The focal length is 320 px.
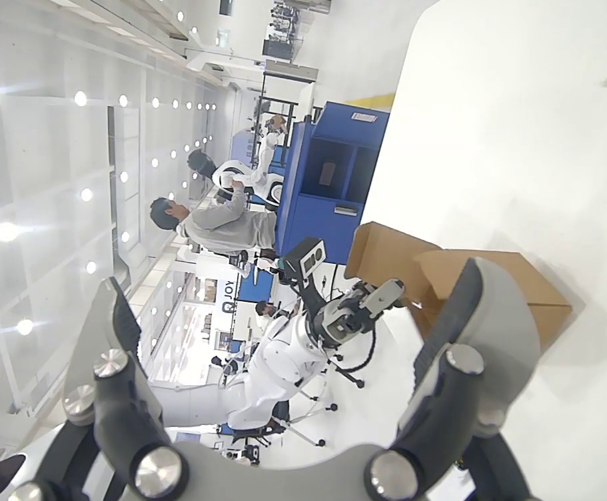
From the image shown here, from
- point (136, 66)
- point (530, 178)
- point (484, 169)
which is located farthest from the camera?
point (136, 66)

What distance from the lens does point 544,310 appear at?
292 mm

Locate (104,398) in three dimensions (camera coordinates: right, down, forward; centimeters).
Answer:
(-4.7, 3.6, 7.0)

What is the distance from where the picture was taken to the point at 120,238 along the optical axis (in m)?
5.90

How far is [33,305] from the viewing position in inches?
160.38

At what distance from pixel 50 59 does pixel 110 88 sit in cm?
123.2

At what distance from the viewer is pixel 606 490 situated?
0.24 metres

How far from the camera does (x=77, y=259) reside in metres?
4.83

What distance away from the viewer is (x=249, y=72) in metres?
6.32

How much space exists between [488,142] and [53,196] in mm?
5508

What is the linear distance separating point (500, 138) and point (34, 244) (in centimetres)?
537.2

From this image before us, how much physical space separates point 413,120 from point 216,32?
7.12m

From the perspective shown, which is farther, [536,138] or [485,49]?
[485,49]

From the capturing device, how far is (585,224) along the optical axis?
306 mm

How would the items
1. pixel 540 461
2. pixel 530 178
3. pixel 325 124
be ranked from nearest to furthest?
pixel 540 461
pixel 530 178
pixel 325 124

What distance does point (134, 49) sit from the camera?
5714mm

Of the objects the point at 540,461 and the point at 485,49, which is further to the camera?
the point at 485,49

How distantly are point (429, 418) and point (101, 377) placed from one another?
0.08 metres

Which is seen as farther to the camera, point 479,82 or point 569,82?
point 479,82

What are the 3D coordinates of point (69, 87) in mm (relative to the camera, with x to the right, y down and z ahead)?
(-3466, -2462, 4426)

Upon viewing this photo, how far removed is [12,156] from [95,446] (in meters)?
5.24

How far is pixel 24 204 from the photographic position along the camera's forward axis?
3868 mm

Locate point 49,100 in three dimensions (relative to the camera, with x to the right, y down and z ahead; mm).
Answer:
(-3529, -2130, 4096)
